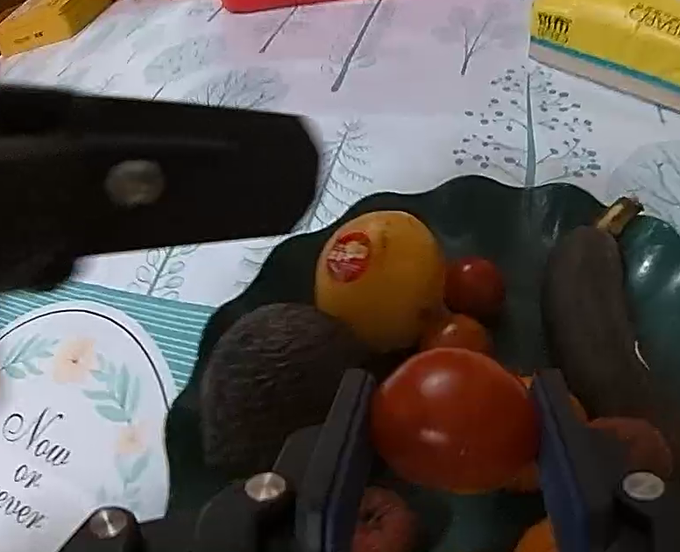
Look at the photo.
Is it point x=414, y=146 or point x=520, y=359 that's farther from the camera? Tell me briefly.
I think point x=414, y=146.
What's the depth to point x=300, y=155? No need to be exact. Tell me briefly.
Roughly 3in from the viewpoint.
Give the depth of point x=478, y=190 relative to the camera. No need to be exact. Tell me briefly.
That's 9in.
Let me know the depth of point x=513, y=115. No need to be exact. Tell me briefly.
It's 12in away.
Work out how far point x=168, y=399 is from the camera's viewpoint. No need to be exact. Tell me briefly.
I'd estimate 10in.
